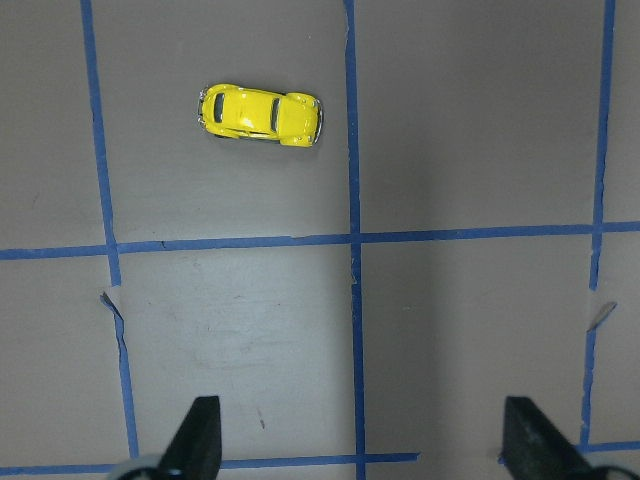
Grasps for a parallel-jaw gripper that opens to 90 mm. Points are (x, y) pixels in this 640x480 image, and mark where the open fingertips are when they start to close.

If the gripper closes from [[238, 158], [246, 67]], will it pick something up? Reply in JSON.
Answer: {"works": true}

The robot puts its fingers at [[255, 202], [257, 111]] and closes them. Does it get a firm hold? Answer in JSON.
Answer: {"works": false, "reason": "finger_hits_object"}

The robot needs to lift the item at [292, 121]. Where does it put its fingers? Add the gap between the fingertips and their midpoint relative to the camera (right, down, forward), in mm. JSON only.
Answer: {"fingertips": [[258, 153], [265, 81]], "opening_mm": 65, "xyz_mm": [-57, -116, 432]}

